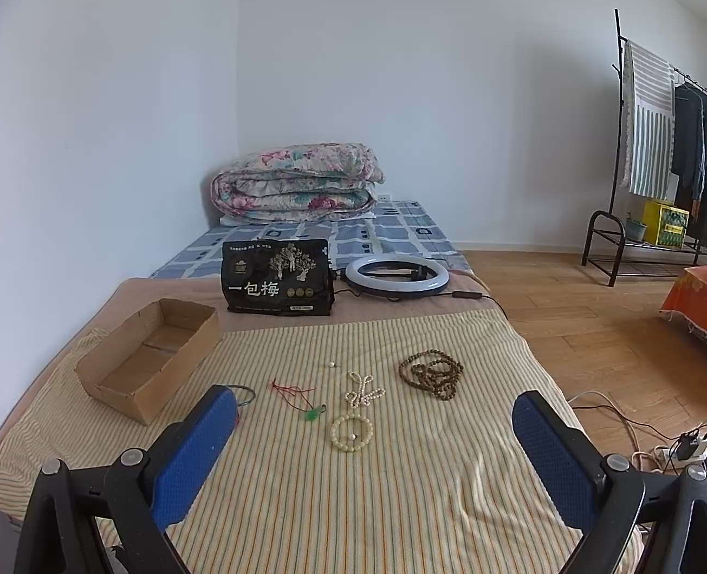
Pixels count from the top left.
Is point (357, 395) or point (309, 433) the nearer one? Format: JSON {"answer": "point (309, 433)"}
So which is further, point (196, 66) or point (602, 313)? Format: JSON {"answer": "point (602, 313)"}
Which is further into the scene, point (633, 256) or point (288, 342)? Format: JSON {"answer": "point (633, 256)"}
